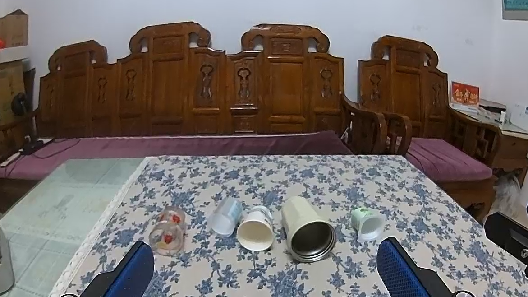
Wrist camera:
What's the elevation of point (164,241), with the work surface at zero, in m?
0.030
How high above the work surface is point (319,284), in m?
0.000
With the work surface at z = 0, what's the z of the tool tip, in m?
0.288
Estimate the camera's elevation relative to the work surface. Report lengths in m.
0.372
